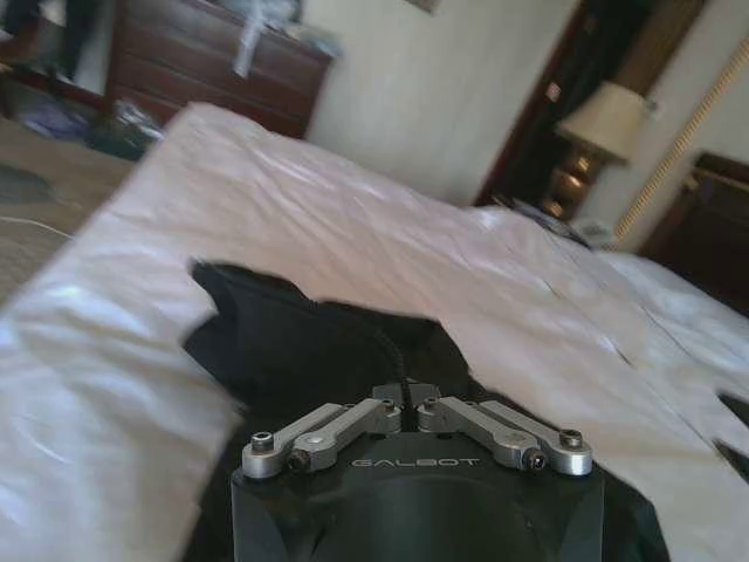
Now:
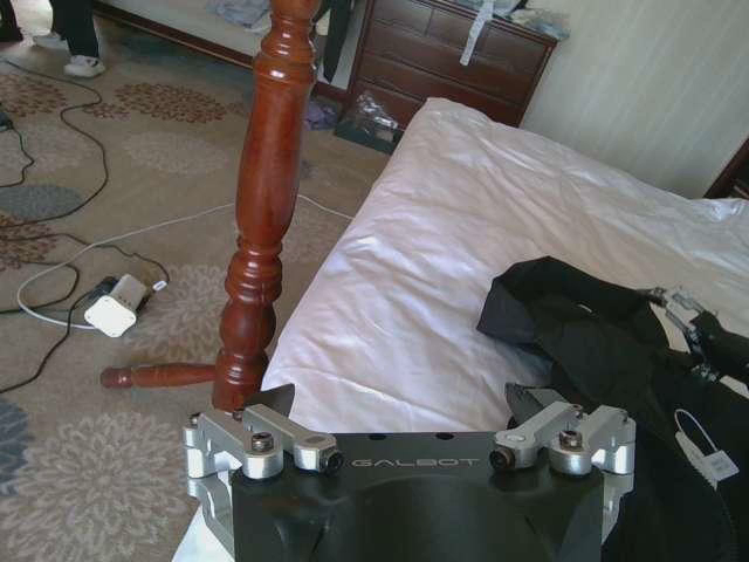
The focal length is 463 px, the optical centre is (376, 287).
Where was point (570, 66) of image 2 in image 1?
[347, 84]
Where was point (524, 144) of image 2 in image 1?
[302, 156]
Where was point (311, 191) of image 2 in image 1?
[51, 216]
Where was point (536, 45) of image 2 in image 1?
[312, 60]
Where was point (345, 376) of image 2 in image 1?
out of view
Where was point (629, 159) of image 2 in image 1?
[408, 174]
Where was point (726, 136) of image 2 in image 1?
[480, 154]
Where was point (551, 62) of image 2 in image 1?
[329, 79]
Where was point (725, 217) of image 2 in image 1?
[491, 225]
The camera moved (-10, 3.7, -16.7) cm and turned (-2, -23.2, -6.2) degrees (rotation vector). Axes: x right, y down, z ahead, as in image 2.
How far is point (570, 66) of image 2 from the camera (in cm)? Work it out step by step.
Match in image 1: (347, 84)
Lens distortion: small
Corrected for the turn = (347, 84) rotated by (2, 23.2, 6.2) degrees = (568, 58)
Disparity in y = 58 - 66 = -8 px, too small to triangulate
Estimated depth ≈ 323.2 cm
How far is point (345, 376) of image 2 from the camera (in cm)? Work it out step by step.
Match in image 1: out of view, so can't triangulate
Estimated depth ≈ 49.0 cm
